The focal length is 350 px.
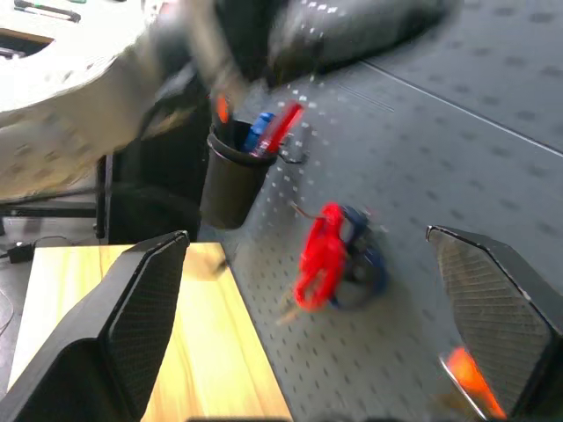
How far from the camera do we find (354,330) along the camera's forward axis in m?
0.31

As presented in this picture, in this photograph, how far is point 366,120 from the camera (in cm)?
31.2

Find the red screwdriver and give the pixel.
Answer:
[280, 126]

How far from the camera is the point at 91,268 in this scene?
546 mm

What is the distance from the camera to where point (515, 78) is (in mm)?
210

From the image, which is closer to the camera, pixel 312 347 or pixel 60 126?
pixel 60 126

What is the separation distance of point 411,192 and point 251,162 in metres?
0.17

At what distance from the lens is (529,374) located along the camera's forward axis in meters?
0.07

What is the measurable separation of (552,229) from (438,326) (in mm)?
94

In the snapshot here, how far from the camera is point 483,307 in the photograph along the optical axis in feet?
0.26

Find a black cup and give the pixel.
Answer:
(230, 180)

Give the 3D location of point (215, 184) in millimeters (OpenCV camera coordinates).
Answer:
(-70, -30, 384)

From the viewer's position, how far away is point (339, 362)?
0.33 m

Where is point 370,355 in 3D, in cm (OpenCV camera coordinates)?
(8.0, 12.4, 29.5)

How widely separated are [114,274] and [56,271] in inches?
21.46

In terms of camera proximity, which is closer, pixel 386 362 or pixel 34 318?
pixel 386 362

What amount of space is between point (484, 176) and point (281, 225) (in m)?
0.26

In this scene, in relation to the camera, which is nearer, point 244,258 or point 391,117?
point 391,117

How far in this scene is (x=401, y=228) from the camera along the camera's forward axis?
0.27 meters
